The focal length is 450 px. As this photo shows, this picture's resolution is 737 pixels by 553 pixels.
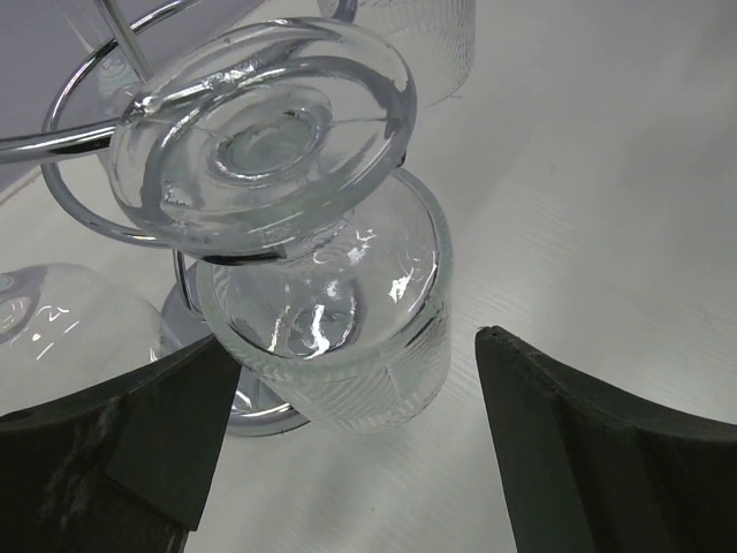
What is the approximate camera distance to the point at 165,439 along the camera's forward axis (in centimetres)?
9.9

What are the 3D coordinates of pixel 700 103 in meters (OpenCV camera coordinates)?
(0.293, -0.159, 0.397)

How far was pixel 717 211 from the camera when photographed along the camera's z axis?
1.123 ft

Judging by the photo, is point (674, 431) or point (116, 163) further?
point (116, 163)

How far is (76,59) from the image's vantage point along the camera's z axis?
1.334 feet

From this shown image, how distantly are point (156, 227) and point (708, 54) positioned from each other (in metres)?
0.543

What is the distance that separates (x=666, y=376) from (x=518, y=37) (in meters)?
0.358

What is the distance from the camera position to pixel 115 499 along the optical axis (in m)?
0.081

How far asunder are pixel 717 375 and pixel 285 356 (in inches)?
11.85

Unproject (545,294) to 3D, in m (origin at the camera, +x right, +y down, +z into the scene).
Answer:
(0.123, 0.009, 0.319)

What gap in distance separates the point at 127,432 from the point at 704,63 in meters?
0.545

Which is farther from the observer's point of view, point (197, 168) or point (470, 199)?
point (470, 199)

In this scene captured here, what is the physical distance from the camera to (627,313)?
308 millimetres

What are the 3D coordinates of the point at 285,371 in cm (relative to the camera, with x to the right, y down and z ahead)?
(-2.1, 2.2, 10.9)

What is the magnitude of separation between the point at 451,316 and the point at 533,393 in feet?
0.710

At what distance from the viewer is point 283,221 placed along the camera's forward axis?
7.5cm

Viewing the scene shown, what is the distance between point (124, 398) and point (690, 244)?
0.377m

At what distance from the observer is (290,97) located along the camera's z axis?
3.37 inches

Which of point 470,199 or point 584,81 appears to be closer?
point 470,199

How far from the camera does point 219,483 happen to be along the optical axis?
0.274 metres

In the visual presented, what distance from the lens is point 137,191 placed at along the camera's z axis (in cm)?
7.9

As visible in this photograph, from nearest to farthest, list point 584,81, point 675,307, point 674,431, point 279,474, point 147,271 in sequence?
1. point 674,431
2. point 279,474
3. point 675,307
4. point 147,271
5. point 584,81

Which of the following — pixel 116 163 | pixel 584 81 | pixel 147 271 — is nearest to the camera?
pixel 116 163
